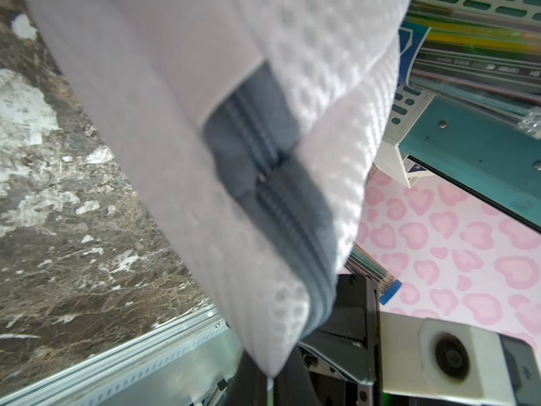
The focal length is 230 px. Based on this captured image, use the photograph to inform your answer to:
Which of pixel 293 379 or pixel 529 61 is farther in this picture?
pixel 529 61

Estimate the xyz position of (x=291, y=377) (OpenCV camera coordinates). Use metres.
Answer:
(0.006, 0.045, 0.063)

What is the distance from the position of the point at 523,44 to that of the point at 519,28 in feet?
0.05

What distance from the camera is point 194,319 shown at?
1.274ft

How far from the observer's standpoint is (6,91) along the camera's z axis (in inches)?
4.46

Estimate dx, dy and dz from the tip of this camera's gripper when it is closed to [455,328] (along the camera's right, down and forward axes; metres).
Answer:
(0.101, 0.014, 0.028)

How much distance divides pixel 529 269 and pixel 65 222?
31.40 inches

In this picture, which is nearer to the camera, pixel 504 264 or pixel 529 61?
pixel 529 61

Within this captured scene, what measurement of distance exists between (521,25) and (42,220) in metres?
0.38

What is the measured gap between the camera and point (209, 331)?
453 millimetres

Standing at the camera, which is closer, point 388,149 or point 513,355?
point 513,355

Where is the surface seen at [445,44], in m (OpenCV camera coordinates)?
(0.157, -0.133, 0.203)

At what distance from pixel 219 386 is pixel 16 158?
165mm

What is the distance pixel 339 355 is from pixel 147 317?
0.26 metres

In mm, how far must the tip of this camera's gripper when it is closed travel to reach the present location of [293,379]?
34

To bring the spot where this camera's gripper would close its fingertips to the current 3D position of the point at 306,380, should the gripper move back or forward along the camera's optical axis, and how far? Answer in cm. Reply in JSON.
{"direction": "back", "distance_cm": 3.2}

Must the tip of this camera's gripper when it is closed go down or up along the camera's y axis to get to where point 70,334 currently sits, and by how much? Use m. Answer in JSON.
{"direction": "down", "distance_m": 0.075}

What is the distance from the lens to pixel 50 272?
180mm

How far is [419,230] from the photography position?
0.62 meters

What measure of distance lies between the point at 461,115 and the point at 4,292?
0.44 m

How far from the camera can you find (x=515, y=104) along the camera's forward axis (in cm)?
18.0

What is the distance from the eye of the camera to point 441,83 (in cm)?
21.2

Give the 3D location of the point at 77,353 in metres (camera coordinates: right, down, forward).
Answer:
(-0.215, 0.157, 0.252)

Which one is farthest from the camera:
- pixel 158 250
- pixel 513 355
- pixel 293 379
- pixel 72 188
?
pixel 158 250

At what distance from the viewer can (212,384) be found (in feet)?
0.20

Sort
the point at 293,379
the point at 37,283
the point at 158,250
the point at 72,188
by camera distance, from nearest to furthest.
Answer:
the point at 293,379 → the point at 72,188 → the point at 37,283 → the point at 158,250

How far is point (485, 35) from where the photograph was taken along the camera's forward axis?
18.7 centimetres
